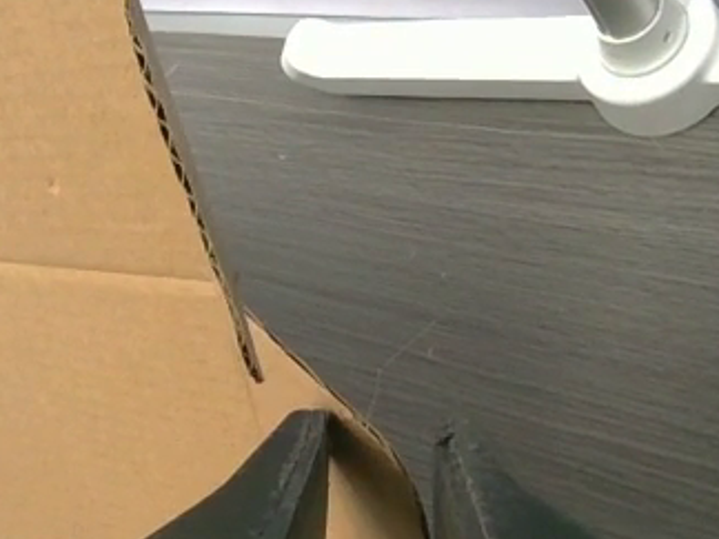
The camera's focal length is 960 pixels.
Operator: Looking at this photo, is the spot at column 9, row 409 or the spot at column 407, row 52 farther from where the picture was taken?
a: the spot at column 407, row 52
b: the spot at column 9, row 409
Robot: a
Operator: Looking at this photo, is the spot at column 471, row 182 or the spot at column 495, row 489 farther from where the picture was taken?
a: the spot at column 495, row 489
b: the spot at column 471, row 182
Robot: b
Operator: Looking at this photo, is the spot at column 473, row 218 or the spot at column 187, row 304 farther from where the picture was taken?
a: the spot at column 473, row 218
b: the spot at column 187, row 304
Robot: a
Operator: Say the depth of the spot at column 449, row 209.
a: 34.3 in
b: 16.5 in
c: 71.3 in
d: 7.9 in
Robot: b
